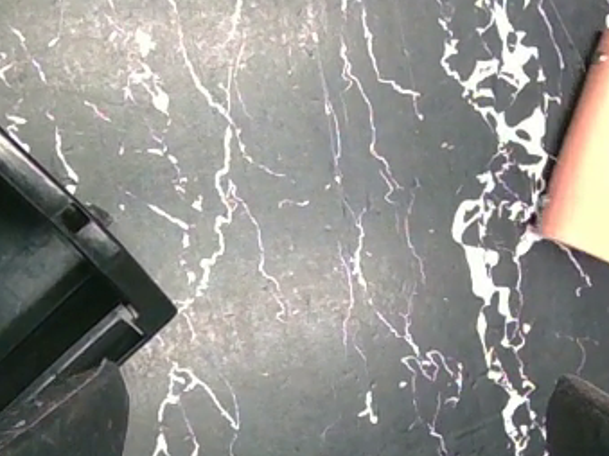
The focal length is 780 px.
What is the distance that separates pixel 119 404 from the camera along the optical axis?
0.483ft

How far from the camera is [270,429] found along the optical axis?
13.24 inches

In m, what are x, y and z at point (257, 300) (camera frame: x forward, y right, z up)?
(0.328, -0.019, -0.031)

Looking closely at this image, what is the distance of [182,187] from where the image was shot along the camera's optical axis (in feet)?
1.02

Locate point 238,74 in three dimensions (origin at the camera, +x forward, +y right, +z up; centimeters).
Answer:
(31.5, -2.6, 6.0)

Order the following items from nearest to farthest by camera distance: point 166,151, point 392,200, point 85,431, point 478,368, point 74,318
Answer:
point 85,431 < point 74,318 < point 166,151 < point 392,200 < point 478,368

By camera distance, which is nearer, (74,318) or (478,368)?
(74,318)

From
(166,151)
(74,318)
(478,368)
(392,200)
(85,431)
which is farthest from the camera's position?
(478,368)

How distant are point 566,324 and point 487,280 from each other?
0.06 meters

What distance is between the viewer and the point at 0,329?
0.29 meters

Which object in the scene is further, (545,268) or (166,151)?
(545,268)

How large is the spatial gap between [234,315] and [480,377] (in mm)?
131

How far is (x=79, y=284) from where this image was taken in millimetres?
300

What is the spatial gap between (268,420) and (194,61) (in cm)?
15.3

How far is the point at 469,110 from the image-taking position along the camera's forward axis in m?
0.35

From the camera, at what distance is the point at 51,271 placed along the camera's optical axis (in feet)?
0.97

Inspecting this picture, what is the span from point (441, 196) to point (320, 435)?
0.398 ft

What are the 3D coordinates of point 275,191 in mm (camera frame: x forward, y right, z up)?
(325, -11, 15)

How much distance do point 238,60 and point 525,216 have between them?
6.18 inches

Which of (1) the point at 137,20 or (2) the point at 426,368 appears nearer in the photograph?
(1) the point at 137,20

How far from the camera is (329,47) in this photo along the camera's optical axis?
0.33 meters

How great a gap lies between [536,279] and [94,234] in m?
0.23

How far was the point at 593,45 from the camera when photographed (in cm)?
37.6
